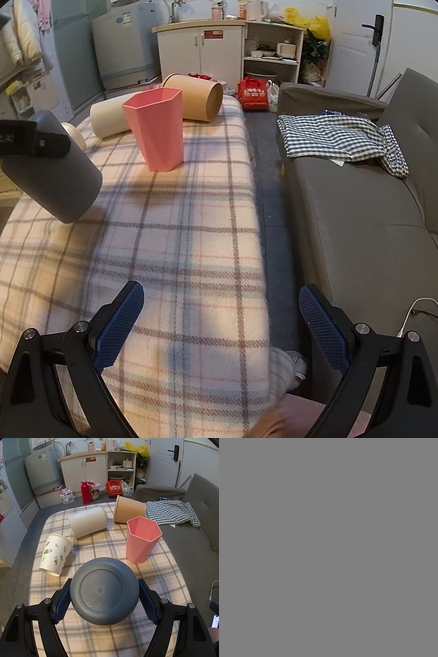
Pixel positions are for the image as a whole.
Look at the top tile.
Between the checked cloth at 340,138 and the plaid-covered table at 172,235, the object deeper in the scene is the checked cloth.
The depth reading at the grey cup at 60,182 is 137mm.
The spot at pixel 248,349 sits 129mm from the camera.
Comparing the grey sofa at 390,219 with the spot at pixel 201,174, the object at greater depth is the grey sofa at 390,219.
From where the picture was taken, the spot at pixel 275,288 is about 662mm away.
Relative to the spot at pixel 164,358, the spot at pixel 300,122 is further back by 592mm.
